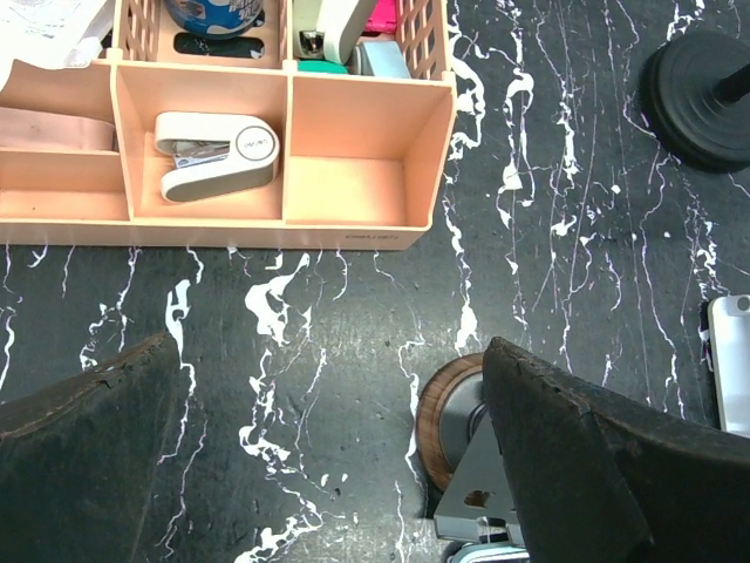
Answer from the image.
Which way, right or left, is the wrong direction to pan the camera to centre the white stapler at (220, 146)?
right
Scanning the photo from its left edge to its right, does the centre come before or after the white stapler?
after
